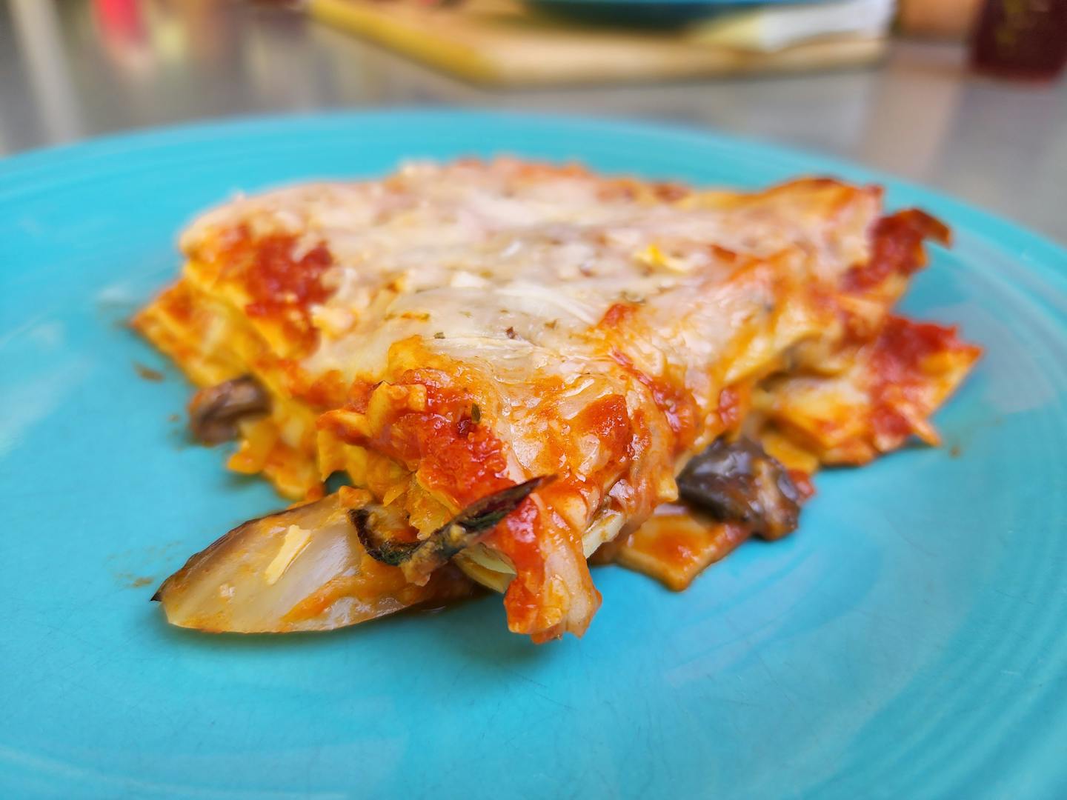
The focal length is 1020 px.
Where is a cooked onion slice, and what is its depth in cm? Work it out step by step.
Pixel: (297, 576)
Edges: (155, 592), (457, 570)
Size in the image = sqrt((457 - 155)^2 + (592 - 570)^2) = 303 px
Actual size: about 3.8 cm
Depth = focal length * actual size / size in the image = 1020 * 3.8 / 303 = 12.8 cm
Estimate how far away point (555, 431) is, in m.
0.127
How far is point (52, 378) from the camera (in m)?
0.171
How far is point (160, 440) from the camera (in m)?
0.161
